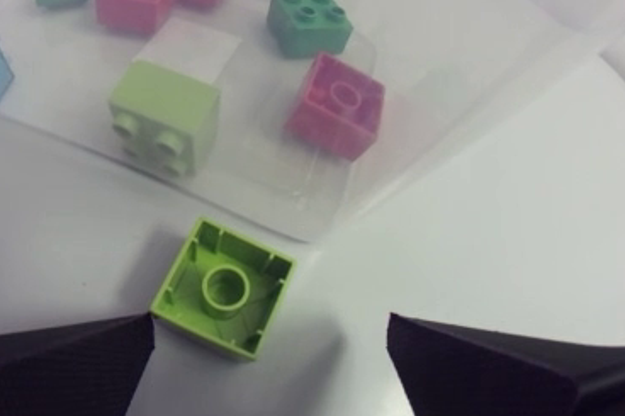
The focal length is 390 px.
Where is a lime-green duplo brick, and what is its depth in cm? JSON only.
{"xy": [213, 284], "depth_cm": 11.0}
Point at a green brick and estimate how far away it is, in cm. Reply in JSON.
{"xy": [311, 26], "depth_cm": 5.7}
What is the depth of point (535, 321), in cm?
14.9
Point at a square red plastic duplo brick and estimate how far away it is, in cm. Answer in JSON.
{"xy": [333, 123], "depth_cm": 8.0}
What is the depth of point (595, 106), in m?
0.264
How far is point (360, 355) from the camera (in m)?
0.127
